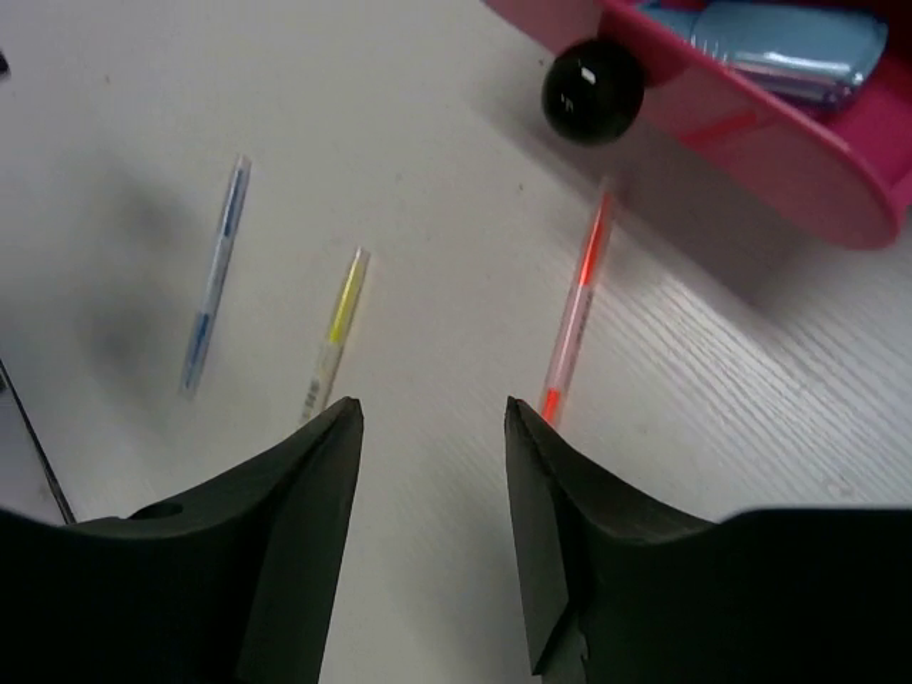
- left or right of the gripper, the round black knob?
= right
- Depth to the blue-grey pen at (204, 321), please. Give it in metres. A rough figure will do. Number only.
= 0.34
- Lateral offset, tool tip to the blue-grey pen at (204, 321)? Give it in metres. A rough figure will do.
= left: 0.15
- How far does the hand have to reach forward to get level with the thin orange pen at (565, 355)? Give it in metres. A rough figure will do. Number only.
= 0.08
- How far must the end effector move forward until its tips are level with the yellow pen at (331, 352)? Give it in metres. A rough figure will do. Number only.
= 0.11
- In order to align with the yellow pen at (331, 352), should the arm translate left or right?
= left
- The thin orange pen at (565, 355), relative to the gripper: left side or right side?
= right
